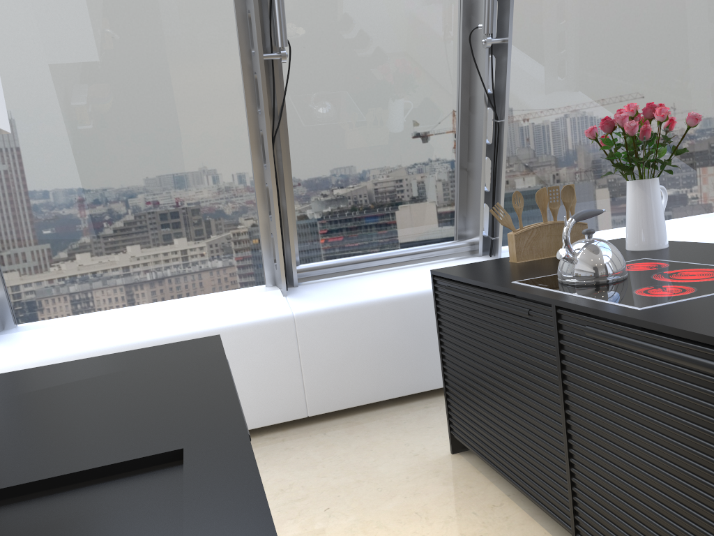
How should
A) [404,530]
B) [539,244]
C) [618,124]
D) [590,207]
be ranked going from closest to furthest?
[404,530] → [618,124] → [539,244] → [590,207]

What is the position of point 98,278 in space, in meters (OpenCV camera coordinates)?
(-1.45, 0.06, 3.47)

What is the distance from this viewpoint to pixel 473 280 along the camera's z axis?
7.64ft

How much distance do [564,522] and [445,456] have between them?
0.88 m

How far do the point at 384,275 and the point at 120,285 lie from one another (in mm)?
1527

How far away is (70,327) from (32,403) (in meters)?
2.01

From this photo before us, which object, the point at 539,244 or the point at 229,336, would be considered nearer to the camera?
the point at 539,244

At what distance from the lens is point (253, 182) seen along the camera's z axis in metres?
3.53

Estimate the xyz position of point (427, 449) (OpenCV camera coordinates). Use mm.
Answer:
(330, 855, 2910)

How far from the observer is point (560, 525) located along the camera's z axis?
2004 millimetres

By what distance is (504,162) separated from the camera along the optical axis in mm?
3609

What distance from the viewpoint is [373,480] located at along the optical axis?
8.77 feet

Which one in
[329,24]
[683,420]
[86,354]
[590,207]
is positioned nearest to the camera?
[683,420]

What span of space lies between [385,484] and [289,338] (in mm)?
1008

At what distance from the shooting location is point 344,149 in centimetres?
362

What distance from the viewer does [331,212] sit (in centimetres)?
374

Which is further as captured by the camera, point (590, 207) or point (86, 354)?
point (590, 207)

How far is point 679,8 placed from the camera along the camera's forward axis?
12.8 ft

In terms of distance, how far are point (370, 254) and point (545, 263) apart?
1.45m

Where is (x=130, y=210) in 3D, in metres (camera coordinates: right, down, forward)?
(-1.24, -0.32, 3.39)

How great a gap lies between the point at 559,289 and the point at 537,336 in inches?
6.4

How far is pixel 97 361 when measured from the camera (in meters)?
1.76

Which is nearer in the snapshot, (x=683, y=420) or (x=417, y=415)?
(x=683, y=420)
